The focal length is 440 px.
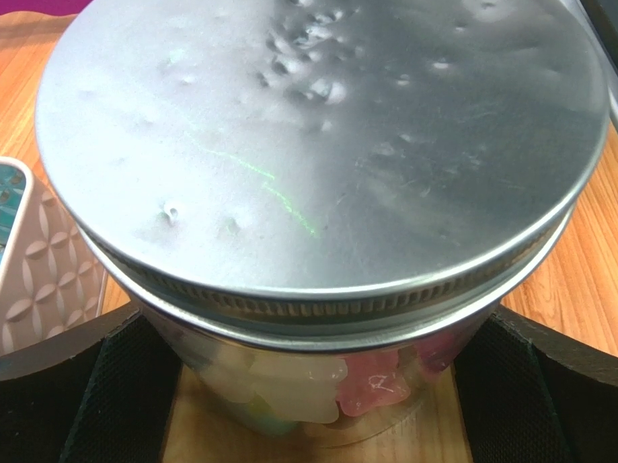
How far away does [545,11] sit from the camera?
0.229 feet

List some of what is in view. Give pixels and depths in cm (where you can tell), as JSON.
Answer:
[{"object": "jar", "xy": [216, 367]}, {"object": "lid", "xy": [317, 140], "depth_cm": 5.8}]

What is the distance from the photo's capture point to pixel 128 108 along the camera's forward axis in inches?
2.45

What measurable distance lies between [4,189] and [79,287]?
0.120ft

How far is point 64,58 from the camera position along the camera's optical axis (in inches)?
2.68

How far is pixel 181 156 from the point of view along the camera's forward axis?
2.25 inches

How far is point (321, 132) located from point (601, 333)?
137 millimetres

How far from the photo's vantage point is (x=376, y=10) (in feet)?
0.238

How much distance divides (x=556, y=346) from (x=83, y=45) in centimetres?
10.5

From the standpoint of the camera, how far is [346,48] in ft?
0.221

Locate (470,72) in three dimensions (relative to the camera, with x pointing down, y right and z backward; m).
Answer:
(-0.023, 0.024, -0.063)

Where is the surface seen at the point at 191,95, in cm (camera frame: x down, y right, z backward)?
(-1.9, -1.7, -6.3)

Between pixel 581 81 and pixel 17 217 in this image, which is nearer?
pixel 581 81

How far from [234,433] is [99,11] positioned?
0.113 metres

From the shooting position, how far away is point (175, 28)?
7.1cm

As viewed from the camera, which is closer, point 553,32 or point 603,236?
point 553,32

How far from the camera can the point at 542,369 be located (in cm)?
8.7
